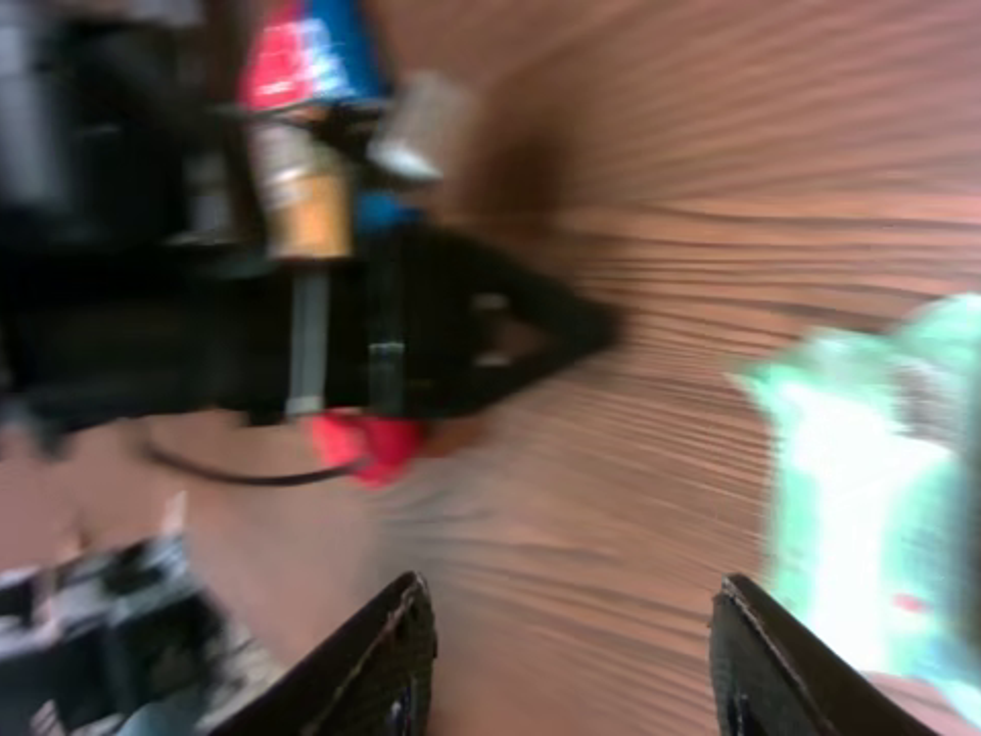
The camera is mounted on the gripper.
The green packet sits 15.0 cm from the gripper's fingertips.
